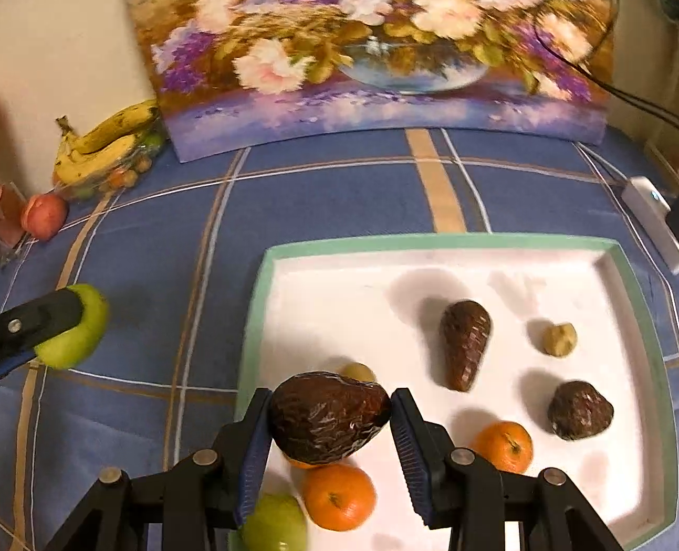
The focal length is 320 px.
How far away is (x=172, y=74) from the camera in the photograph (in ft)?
0.97

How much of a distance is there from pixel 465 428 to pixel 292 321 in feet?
0.45

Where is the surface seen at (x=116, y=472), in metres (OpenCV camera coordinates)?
(-0.056, 0.048, 0.055)

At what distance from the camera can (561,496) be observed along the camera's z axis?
0.05 metres

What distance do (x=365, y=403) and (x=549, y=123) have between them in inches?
16.51

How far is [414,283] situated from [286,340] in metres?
0.10

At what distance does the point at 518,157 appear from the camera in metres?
0.30

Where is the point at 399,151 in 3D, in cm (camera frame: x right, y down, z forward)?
(6.3, -13.2, 32.1)

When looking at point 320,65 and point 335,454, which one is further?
point 320,65

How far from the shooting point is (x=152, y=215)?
32.2 cm

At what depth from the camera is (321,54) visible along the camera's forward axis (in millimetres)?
293

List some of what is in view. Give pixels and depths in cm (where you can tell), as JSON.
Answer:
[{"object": "dark brown avocado", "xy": [327, 415], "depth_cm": 9.2}, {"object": "tray", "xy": [436, 243], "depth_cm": 22.2}, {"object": "green apple", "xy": [275, 536], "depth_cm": 11.8}, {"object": "white power strip", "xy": [656, 221]}, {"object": "small yellowish fruit", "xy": [561, 340], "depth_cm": 17.0}]

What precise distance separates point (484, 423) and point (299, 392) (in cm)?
13.4

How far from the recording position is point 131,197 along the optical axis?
0.36m

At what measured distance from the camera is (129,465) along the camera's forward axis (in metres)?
0.17

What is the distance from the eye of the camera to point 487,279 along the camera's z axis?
0.733 feet

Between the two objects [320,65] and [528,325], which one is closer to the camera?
[528,325]

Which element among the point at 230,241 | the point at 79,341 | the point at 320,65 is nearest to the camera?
the point at 79,341
